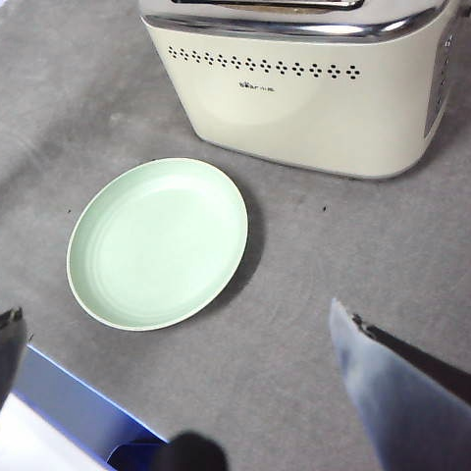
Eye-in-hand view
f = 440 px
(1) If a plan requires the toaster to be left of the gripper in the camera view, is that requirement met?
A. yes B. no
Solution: B
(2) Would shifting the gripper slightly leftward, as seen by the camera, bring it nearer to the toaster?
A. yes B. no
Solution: B
